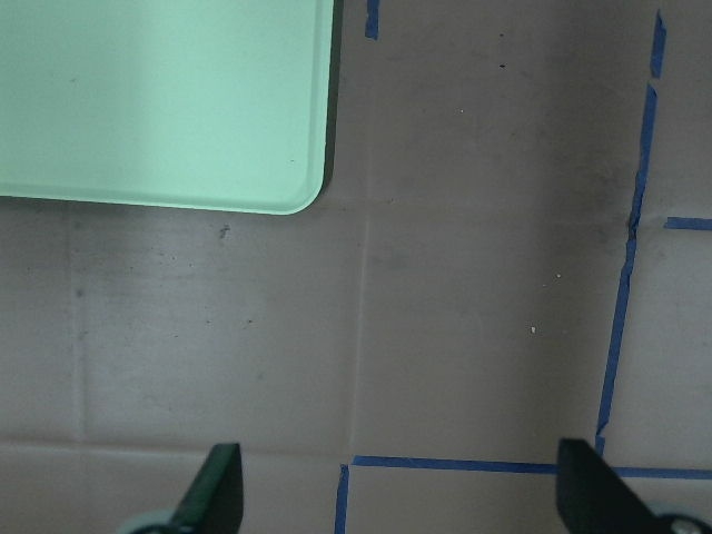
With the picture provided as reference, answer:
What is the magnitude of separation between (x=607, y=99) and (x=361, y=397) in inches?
13.06

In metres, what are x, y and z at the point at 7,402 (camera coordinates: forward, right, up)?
(0.465, -0.317, -0.122)

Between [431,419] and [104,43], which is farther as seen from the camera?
[431,419]

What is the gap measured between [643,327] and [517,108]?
0.23 meters

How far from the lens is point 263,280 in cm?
45.0

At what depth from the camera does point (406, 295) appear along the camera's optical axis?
0.45m

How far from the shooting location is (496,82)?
425 mm

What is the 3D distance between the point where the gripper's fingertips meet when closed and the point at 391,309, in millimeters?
297

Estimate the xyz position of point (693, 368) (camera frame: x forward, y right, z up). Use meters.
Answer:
(0.470, 0.306, -0.093)

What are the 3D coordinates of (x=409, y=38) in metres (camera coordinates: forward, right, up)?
(0.418, 0.042, 0.185)

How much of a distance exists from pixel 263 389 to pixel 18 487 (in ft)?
0.82

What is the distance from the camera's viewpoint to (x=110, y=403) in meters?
0.47

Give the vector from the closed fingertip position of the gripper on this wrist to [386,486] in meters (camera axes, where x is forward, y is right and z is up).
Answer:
(0.325, 0.015, -0.148)

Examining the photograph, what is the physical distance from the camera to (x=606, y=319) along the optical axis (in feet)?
1.51

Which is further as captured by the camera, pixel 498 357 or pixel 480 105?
pixel 498 357

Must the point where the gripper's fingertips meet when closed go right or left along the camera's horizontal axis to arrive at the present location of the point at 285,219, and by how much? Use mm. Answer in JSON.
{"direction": "left", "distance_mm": 74}

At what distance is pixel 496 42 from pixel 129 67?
0.972ft

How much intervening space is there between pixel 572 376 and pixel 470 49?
29.9cm

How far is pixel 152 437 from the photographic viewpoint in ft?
1.55

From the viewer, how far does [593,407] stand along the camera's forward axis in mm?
475

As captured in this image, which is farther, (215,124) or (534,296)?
(534,296)

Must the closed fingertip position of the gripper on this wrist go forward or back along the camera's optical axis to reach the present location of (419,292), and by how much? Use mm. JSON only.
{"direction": "forward", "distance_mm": 294}

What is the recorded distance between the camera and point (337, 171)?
435 mm

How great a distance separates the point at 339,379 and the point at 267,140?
21.8 centimetres

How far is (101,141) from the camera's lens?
0.42 meters
